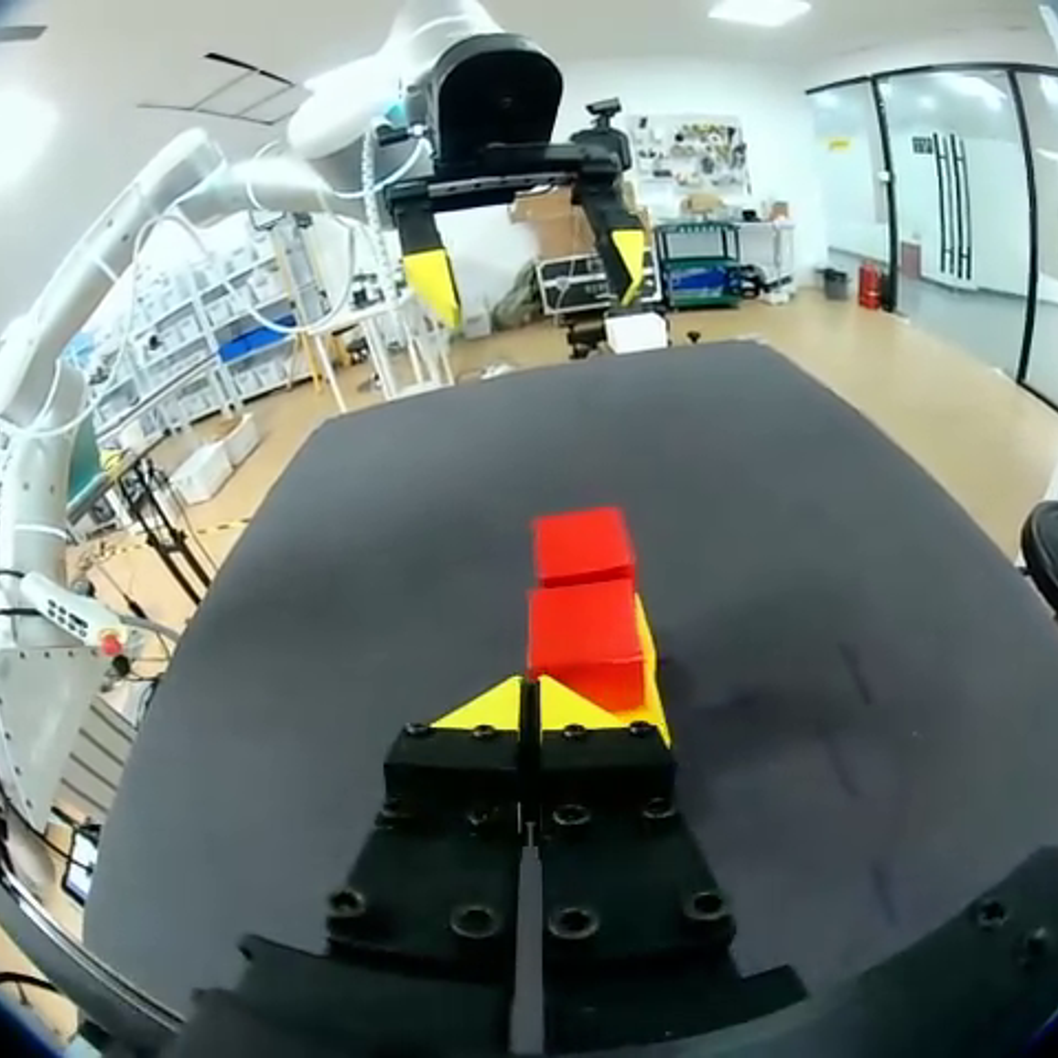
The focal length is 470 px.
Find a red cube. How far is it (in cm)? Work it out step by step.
Location: (580, 545)
Edge pixels: (534, 552), (628, 542)
Size in pixels = √((628 - 534)² + (552 - 542)²) = 95 px
Actual size ≈ 3.1 cm
Depth = focal length · actual size / size in pixels = 470 · 3.1 / 95 = 15.3 cm
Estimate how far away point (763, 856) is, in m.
0.143
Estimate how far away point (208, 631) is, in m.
0.314
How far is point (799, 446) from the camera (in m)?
0.380
